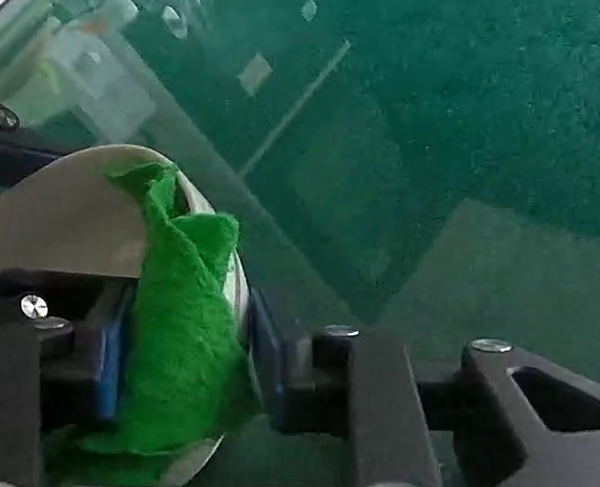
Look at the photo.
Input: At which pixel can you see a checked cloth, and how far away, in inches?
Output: I'd need a view that shows the checked cloth, and this one doesn't.
